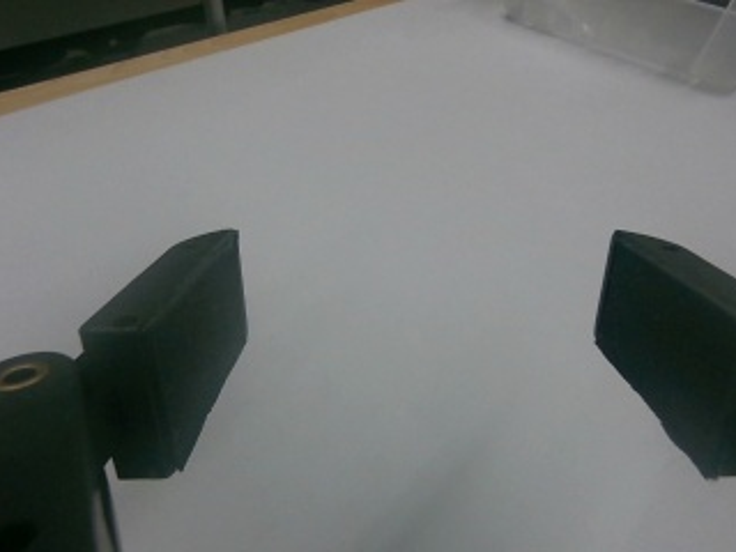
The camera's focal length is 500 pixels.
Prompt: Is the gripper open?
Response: Yes, the gripper's jaws are spread apart.

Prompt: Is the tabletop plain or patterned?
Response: The tabletop is plain, with no pattern on it.

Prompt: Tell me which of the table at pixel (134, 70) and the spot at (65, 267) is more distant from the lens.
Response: table at pixel (134, 70)

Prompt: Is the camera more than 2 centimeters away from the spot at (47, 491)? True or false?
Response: True

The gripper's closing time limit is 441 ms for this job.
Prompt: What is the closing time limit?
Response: The closing time limit is 441 ms.

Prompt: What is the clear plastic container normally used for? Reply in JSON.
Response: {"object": "clear plastic container", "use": "holding or storing items"}

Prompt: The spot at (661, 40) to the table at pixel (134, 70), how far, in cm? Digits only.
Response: 39.7

